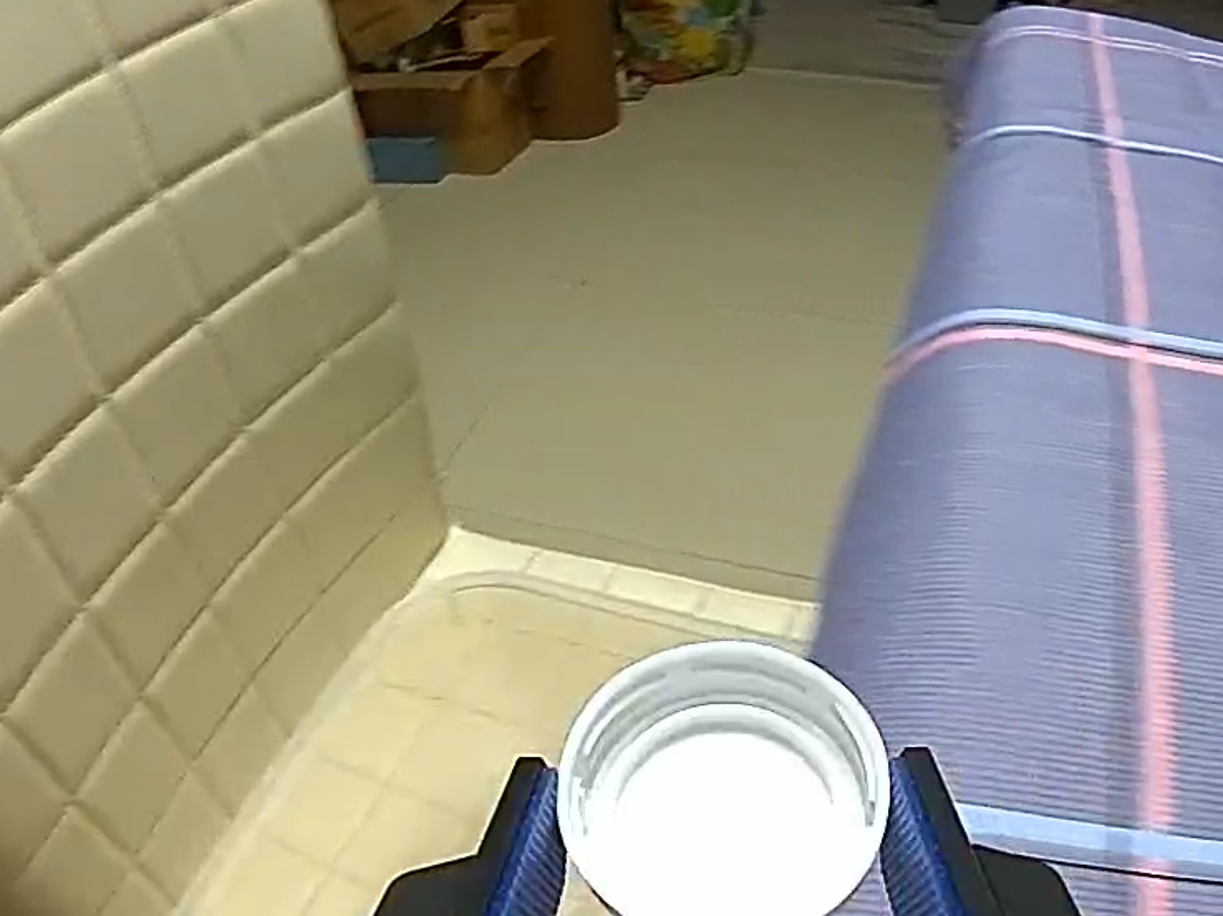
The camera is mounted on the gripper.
1. How far should the jaws open to grab the white bottle cap at [720, 825] in inches?
1.6
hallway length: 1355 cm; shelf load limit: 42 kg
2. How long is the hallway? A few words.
1355 cm long
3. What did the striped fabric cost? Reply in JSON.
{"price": null, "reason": "can't tell from the photo"}
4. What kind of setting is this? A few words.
Indoors, with a tiled floor
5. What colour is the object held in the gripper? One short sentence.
The held object is white.
